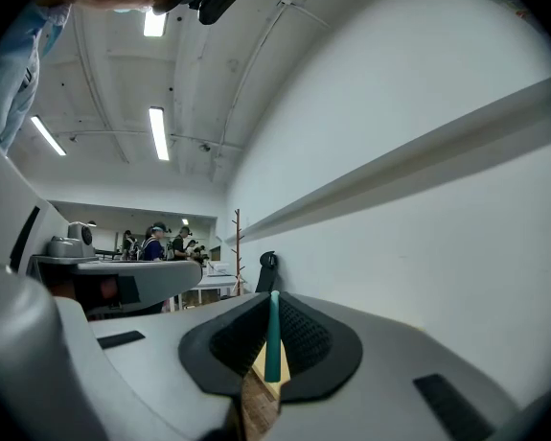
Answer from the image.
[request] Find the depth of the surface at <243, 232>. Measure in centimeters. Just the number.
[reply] 222
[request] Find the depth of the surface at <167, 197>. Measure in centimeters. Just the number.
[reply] 312
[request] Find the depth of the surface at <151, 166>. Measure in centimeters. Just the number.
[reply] 301
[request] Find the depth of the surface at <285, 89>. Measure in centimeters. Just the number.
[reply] 133
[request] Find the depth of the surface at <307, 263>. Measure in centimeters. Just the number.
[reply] 109
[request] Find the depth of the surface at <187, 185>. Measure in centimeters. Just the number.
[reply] 338
